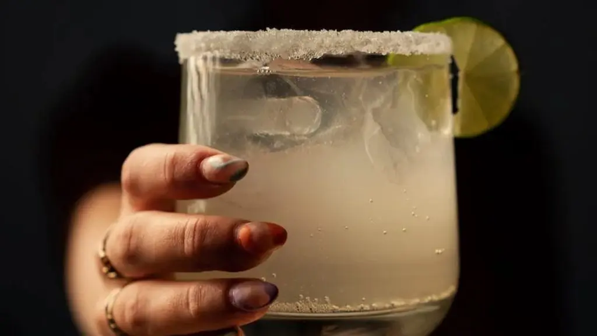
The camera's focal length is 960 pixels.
1. Out of the lime slice seen at (480, 73) and the salt rim seen at (305, 43), which is closer in?
The salt rim.
2. What's the actual width across the cocktail seen at (334, 170)?
9.4 centimeters.
3. Give me the longest visible dimension of the salt rim seen at (305, 43).
8.1 centimeters.
